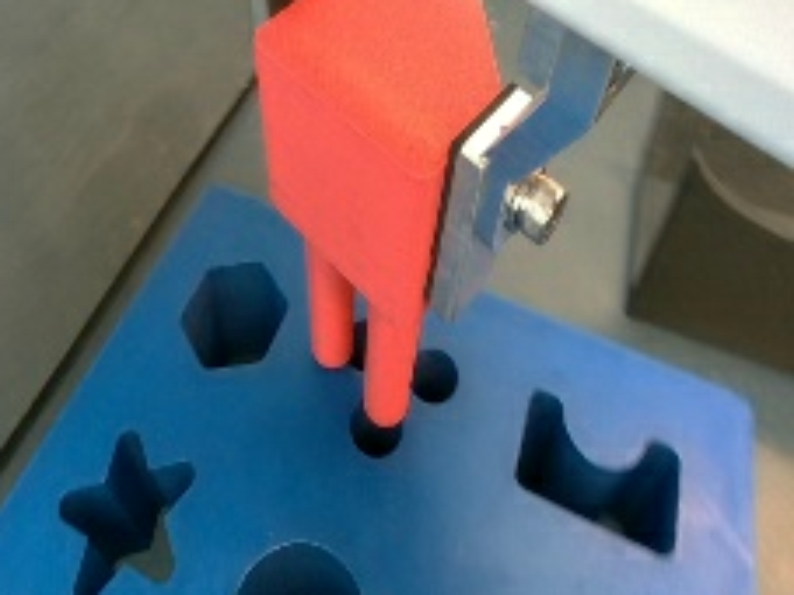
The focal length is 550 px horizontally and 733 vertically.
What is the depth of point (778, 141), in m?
0.06
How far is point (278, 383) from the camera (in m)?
0.20
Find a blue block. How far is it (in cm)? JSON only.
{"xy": [554, 551], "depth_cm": 17.1}
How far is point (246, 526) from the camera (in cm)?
17.9
